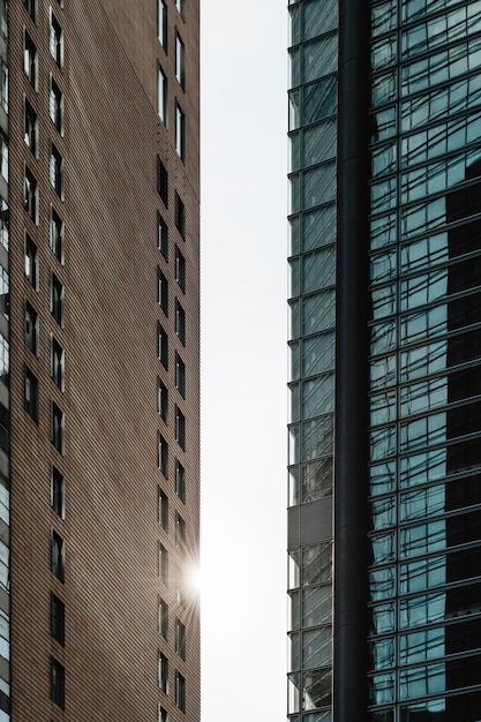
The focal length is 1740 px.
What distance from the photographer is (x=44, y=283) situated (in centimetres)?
7344

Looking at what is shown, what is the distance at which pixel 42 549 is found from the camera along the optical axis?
69188 millimetres

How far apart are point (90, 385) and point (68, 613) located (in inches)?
466

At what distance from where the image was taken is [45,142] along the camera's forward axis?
247ft

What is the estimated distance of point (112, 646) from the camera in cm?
7881

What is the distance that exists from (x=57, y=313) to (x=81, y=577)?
449 inches

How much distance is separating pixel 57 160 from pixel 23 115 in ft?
18.7

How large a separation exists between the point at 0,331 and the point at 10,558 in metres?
8.62

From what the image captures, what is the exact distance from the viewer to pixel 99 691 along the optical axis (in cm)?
7575

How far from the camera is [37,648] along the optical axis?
221 feet

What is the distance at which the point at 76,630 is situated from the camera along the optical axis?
72.9 metres

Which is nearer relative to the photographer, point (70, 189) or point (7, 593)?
point (7, 593)

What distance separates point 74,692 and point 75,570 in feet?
17.1

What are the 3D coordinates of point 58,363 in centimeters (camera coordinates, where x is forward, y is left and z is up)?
(7475, 782, -12)

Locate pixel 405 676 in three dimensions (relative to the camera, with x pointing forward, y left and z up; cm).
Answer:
(7925, -750, -1435)

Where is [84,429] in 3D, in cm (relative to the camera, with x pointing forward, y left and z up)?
(7750, 693, -305)

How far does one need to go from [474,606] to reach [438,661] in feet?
9.71

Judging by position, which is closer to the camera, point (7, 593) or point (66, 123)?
point (7, 593)

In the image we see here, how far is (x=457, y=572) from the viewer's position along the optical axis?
79.4 metres

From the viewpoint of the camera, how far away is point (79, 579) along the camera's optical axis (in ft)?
243
